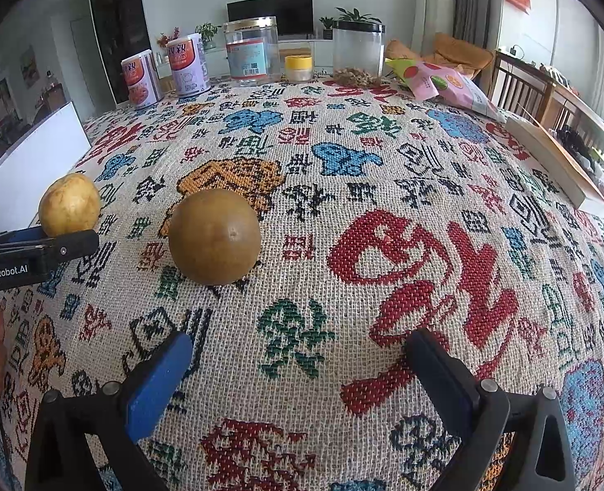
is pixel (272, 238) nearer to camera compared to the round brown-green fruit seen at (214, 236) No
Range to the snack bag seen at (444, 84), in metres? The camera is 0.284 metres from the snack bag seen at (444, 84).
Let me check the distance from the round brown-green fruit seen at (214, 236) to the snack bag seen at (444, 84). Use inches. Around 15.5 inches, point to point.
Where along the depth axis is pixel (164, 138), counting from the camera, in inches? I'd say 10.2 inches.
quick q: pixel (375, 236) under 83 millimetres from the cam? No
